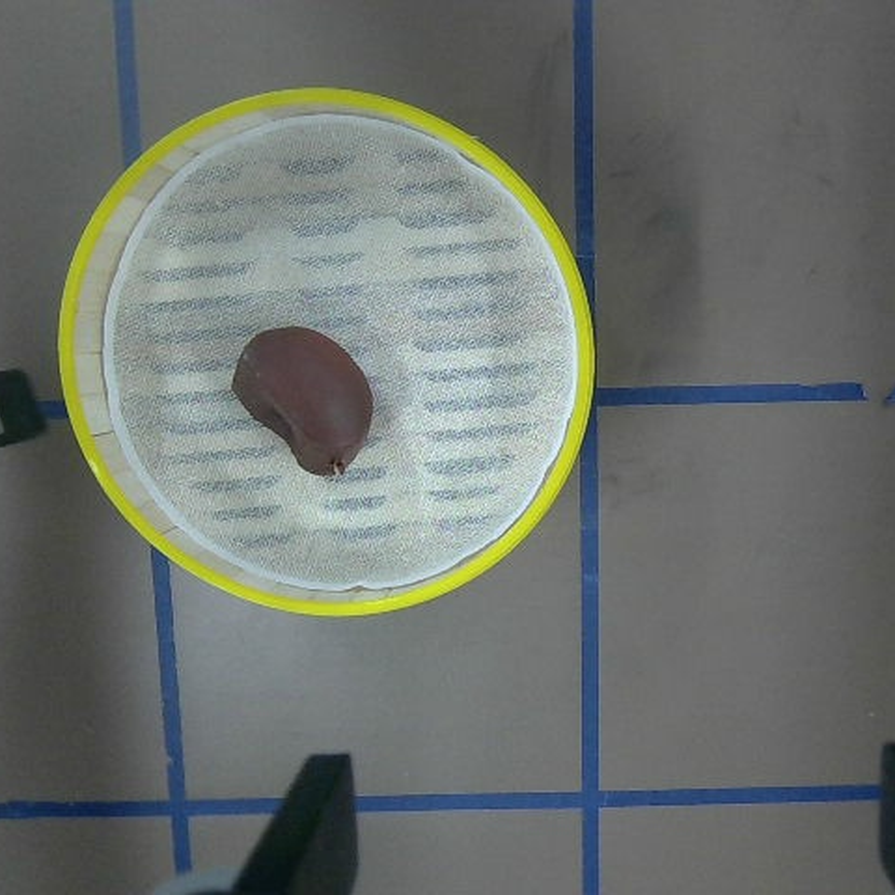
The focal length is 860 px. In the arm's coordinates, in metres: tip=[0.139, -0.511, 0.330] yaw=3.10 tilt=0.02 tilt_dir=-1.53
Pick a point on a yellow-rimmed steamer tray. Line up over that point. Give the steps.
Yellow-rimmed steamer tray: pixel (338, 213)
Going straight down, the gripper lands at: (571, 508)
Gap right in the picture ≈ -0.105 m
Gap up in the picture ≈ 0.149 m
Picture right, in the arm's axes = (cos(yaw), sin(yaw)) = (cos(3.10), sin(3.10)) = (-0.999, 0.042)
Picture up, in the arm's axes = (-sin(yaw), cos(yaw)) = (-0.042, -0.999)
Move = gap right · picture right + gap up · picture up = -0.105 · (-0.999, 0.042) + 0.149 · (-0.042, -0.999) = (0.099, -0.153) m
New position = tip + move = (0.139, -0.511) + (0.099, -0.153) = (0.238, -0.664) m
Distance to move = √(0.099² + (-0.153)²) = 0.182 m
Lined up already (within 0.02 m)? 0.182 ≥ 0.02, so no
